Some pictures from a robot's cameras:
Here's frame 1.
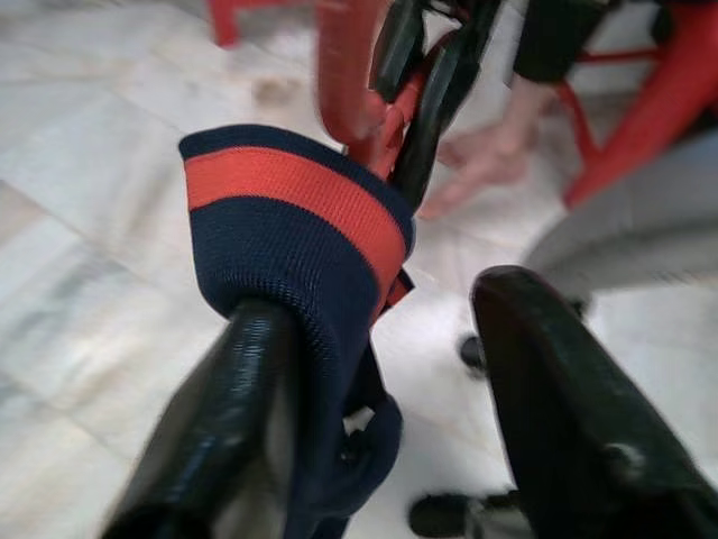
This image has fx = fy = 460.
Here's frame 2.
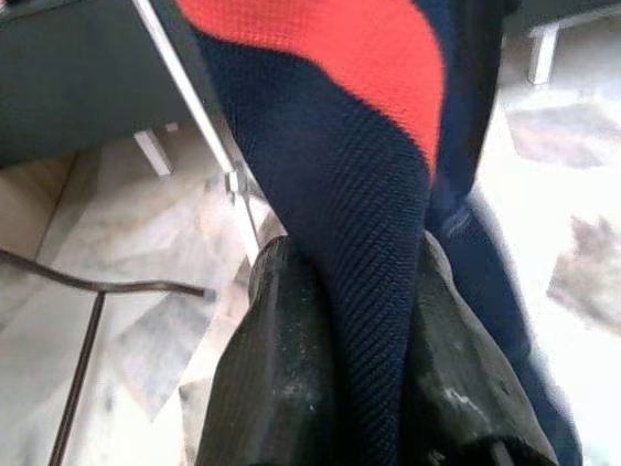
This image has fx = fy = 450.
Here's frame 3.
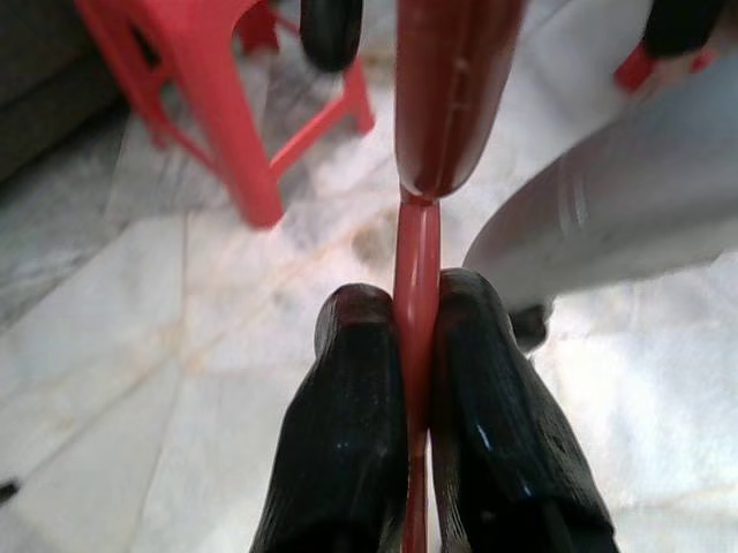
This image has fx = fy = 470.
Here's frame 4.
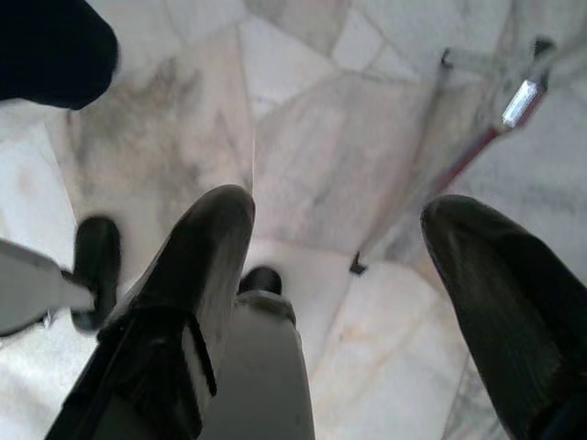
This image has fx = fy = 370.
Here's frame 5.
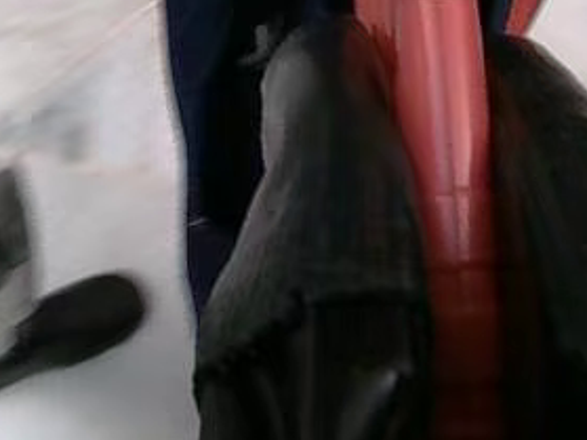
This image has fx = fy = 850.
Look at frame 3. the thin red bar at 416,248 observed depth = 0.083 m
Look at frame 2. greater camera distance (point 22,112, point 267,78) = point 22,112
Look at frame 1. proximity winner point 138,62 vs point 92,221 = point 92,221
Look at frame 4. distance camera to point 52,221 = 0.597 m
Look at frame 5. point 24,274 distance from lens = 0.476 m
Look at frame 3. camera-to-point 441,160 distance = 0.074 m
